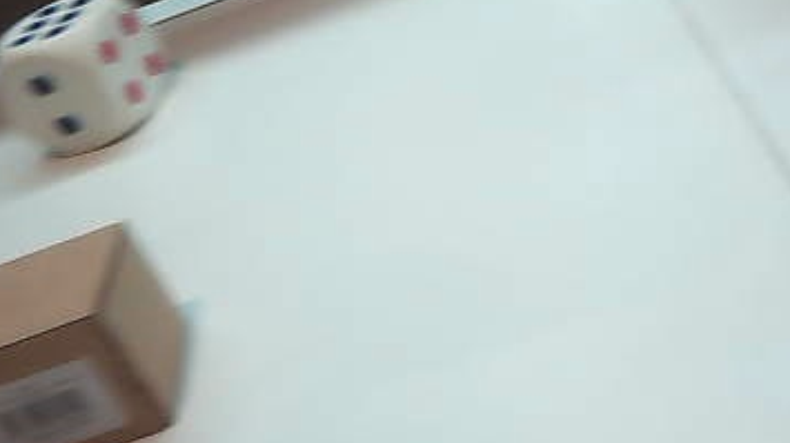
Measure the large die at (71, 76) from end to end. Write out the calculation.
Actual size ≈ 10.9 cm
Endpoints: (3, 111), (154, 36)
Size in the image = √((154 - 3)² + (111 - 36)²) = 169 px
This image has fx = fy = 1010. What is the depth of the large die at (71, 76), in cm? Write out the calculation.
Depth = focal length × actual size / size in the image = 1010 × 10.9 / 169 = 65.1 cm
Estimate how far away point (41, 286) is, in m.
0.429
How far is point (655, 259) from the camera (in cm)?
41.0
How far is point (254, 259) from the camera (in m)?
0.508
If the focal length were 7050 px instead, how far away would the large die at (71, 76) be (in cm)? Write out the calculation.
Depth = focal length × actual size / size in the image = 7050 × 10.9 / 169 = 454.7 cm
